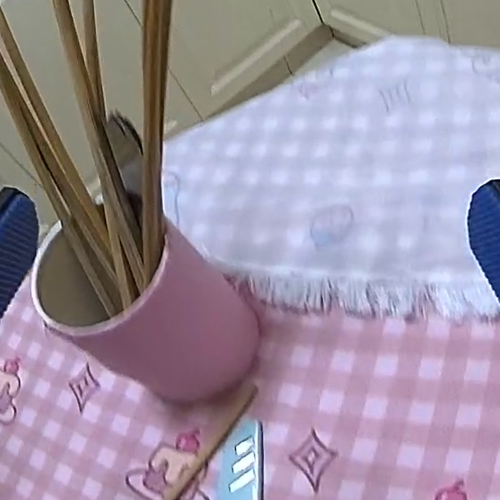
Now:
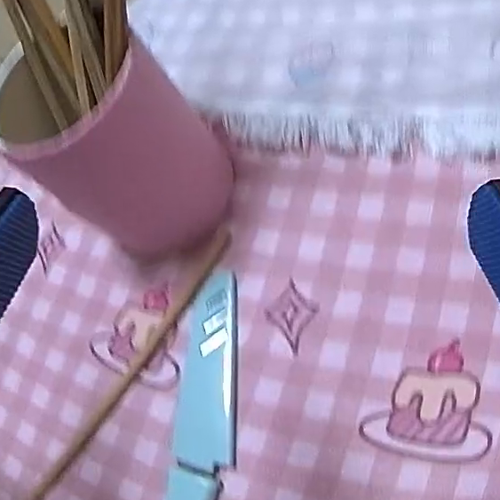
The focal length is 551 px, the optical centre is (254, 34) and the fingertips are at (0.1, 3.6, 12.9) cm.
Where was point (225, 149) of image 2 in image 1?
[250, 308]
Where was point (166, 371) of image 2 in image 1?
out of view
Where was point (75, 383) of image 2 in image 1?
out of view
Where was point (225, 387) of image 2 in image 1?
out of view
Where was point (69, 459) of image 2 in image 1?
out of view
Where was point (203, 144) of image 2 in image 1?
[230, 305]
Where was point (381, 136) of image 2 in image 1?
[396, 301]
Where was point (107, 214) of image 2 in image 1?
[142, 370]
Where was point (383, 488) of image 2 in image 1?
out of view
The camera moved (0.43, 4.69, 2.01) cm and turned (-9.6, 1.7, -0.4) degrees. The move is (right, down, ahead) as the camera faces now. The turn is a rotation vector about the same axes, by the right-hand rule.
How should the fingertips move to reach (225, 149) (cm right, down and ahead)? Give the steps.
Same point in image 1: (250, 308)
Lens distortion: too large to triangulate
Estimated depth ≈ 30.6 cm
Right of the camera = (x - centre x) * depth / focal length = (225 - 254) * 30.6 / 551 = -1.6 cm
Down from the camera = (y - centre y) * depth / focal length = (149 - 34) * 30.6 / 551 = 6.4 cm
Offset = (right, down, depth) - fingertips = (-1.6, 6.4, 30.6) - (0.1, 3.6, 12.9) = (-1.7, 2.8, 17.7) cm
Is that point where the fingertips would close? no
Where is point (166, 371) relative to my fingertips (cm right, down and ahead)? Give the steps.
Same point in image 1: out of view, so can't triangulate
Estimated depth ≈ 22.9 cm
Right of the camera ≈ -4.3 cm
Down from the camera ≈ 16.4 cm
Offset = (right, down, depth) - fingertips = (-4.3, 16.4, 22.9) - (0.1, 3.6, 12.9) = (-4.4, 12.8, 10.0) cm
Is that point where the fingertips would close? no
